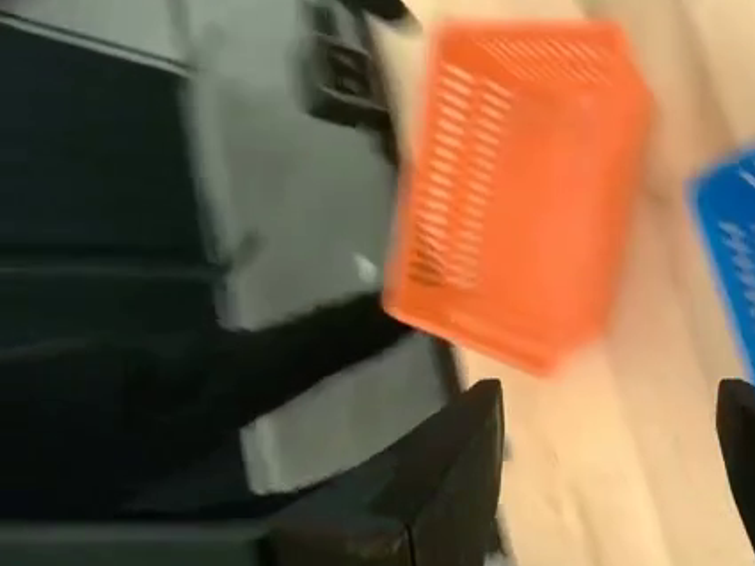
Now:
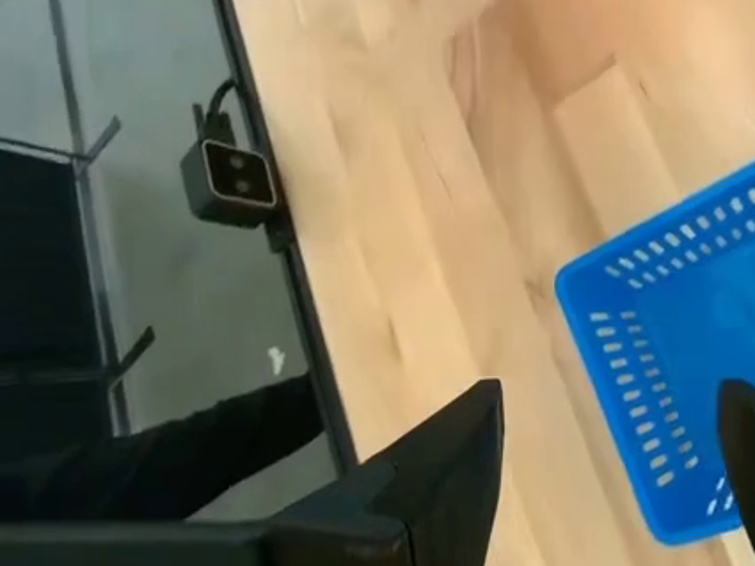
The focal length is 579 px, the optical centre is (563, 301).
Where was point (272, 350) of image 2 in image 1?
[362, 258]
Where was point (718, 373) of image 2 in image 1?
out of view
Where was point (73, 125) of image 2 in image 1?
[178, 32]
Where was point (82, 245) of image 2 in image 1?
[190, 151]
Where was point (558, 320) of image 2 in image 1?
[675, 231]
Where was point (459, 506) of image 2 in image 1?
on the gripper
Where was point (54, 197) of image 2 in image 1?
[164, 104]
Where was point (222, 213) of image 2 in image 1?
[330, 110]
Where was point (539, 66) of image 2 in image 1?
out of view
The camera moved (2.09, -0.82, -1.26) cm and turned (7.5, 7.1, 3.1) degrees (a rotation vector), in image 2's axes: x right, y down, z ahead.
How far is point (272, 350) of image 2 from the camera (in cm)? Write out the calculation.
Same point in image 1: (362, 258)
Lens distortion: small
Corrected for the turn = (362, 258) rotated by (-7.5, -7.1, -3.1) degrees = (277, 347)
Parallax in x = 277 - 272 = 5 px, too small to triangulate
Estimated depth ≈ 153.0 cm
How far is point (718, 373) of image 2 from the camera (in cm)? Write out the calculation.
Same point in image 1: out of view, so can't triangulate
Estimated depth ≈ 25.9 cm
